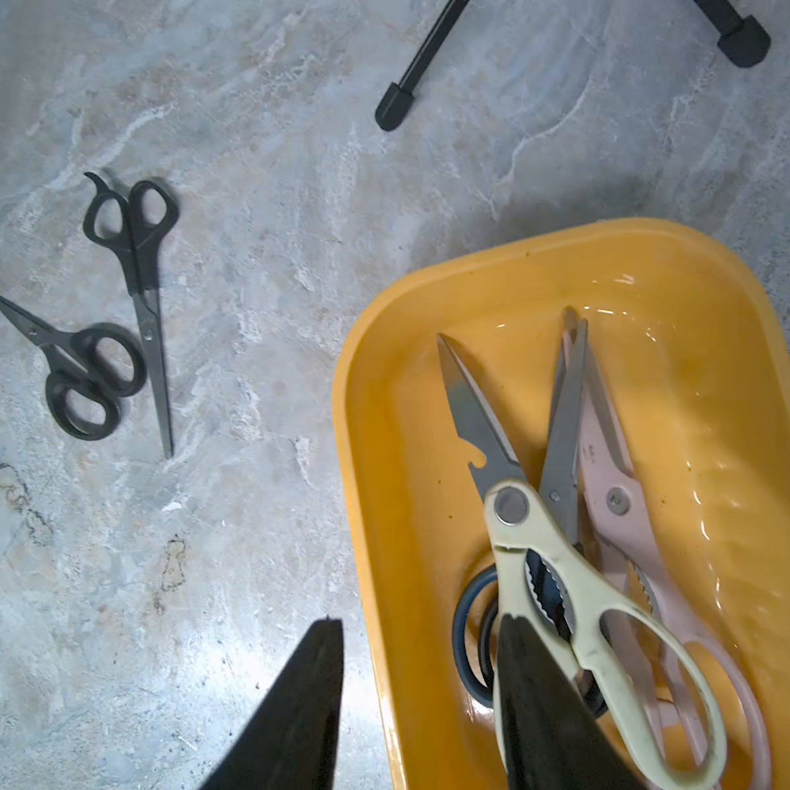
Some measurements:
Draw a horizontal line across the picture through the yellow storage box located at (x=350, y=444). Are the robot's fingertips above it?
no
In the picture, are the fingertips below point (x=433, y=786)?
no
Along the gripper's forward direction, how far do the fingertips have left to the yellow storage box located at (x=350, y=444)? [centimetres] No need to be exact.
8
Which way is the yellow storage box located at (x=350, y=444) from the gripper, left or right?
left
